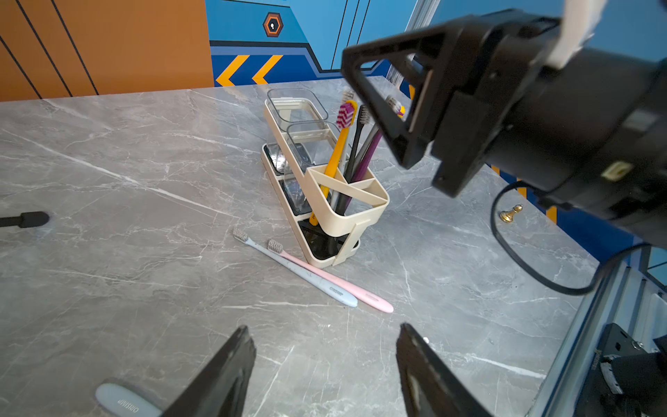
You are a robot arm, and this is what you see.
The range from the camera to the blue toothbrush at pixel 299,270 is 30 centimeters.
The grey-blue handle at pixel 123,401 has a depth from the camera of 20 centimeters.
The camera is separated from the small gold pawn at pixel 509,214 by 48 centimeters.
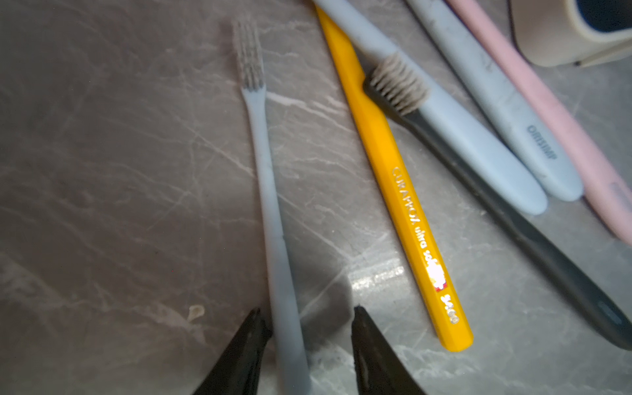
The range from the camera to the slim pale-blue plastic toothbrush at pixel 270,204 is 9 centimeters.
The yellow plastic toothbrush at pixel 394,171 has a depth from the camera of 9 centimeters.
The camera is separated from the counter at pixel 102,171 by 9 centimeters.
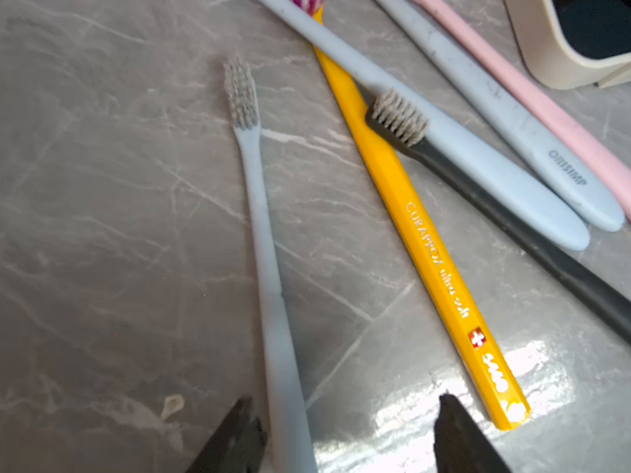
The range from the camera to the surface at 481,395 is 13 centimeters.
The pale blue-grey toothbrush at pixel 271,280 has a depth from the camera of 13 centimeters.
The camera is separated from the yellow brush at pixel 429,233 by 13 centimeters.
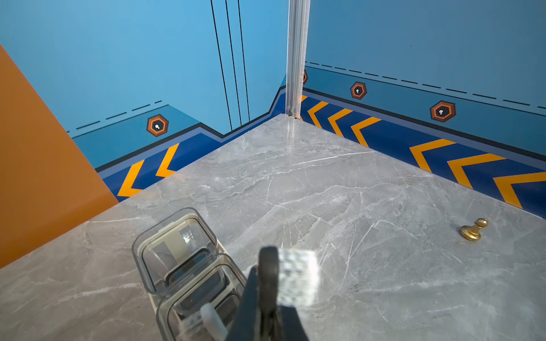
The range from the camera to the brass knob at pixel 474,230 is 32 centimeters.
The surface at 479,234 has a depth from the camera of 32 centimeters.
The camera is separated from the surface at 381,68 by 48 centimeters.
